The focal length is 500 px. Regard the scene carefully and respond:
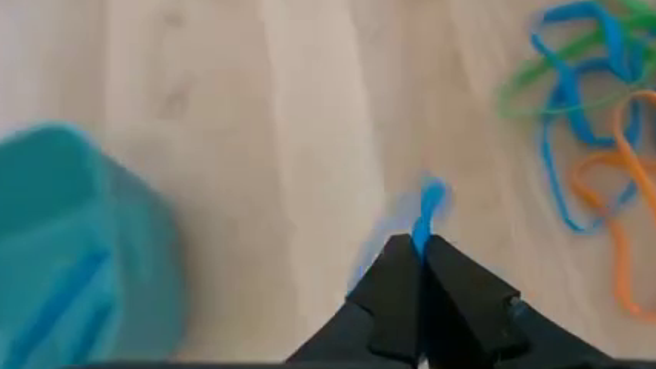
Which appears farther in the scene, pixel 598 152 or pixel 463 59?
pixel 463 59

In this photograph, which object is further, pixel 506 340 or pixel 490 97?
pixel 490 97

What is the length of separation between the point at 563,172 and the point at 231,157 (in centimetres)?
15.2

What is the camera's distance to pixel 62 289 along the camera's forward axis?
24.5 cm

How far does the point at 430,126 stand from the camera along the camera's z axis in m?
0.22

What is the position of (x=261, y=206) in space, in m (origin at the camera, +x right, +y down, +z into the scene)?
(-0.030, 0.010, 0.234)

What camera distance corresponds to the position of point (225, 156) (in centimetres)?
24.8

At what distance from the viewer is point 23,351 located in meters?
0.24

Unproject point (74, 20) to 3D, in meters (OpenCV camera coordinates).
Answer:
(-0.149, -0.097, 0.307)

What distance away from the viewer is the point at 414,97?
0.23 meters

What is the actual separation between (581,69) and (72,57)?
0.27 meters

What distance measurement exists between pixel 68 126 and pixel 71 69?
4.47 inches

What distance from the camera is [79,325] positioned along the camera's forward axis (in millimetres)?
239

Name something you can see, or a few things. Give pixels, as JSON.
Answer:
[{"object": "thin blue rubber band", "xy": [427, 209]}]

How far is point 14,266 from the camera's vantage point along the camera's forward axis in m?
0.26

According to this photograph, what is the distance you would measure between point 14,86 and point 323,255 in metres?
0.22

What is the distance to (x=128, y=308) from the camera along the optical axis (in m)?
0.18

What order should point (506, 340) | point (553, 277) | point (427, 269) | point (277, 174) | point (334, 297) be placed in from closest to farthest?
point (506, 340)
point (427, 269)
point (553, 277)
point (334, 297)
point (277, 174)
